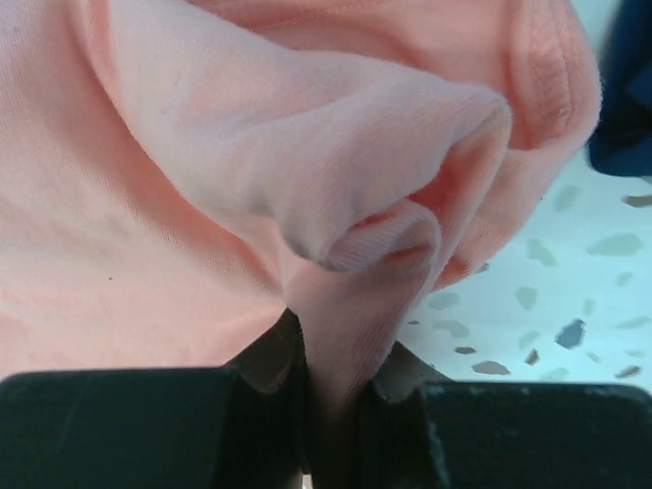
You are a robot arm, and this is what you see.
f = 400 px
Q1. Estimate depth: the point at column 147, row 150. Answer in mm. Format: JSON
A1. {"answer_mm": 114}

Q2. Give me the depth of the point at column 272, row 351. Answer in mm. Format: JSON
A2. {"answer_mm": 88}

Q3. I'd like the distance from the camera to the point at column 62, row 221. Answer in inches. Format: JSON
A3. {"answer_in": 5.3}

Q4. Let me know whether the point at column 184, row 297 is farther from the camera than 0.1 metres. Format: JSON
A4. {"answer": true}

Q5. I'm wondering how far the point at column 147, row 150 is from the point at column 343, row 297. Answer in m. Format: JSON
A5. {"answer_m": 0.073}

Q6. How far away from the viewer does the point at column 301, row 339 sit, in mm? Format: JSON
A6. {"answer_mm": 96}

